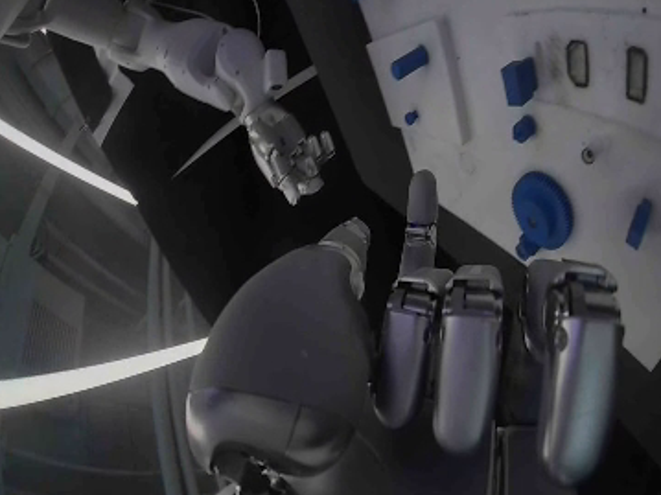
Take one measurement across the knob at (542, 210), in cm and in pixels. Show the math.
Real size ≈ 5.9 cm
Edges: (531, 171), (554, 249)
Size in pixels = √((554 - 531)² + (249 - 171)²) = 81 px
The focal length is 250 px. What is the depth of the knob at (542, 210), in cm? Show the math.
Distance = focal length · real size / size in pixels = 250 · 5.9 / 81 = 18.2 cm
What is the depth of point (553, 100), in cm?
13.1
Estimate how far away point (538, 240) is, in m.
0.193
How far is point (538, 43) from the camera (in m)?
0.118
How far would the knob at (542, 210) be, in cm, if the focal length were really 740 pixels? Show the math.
Distance = focal length · real size / size in pixels = 740 · 5.9 / 81 = 53.9 cm
